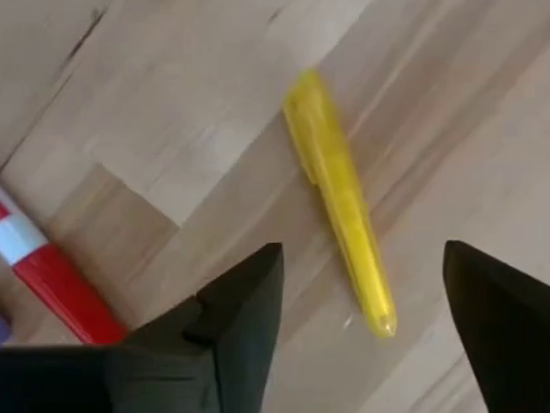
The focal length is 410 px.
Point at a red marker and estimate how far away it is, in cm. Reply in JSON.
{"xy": [29, 257], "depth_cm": 11.7}
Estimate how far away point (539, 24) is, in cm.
13.8
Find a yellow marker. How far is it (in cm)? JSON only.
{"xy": [338, 200], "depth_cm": 12.6}
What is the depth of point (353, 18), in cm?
12.9
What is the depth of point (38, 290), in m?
0.12
